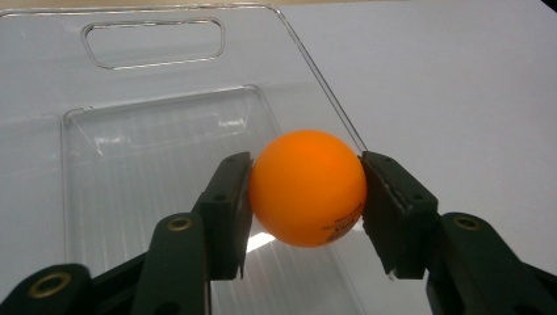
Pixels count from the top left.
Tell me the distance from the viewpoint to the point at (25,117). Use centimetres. 19.8 cm
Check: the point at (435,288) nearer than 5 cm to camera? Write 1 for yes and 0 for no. 0
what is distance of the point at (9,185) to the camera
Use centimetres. 17.4 cm
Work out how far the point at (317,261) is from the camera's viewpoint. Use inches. 7.4 in
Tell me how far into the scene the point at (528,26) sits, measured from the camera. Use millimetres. 430 mm
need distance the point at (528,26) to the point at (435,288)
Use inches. 21.6 in
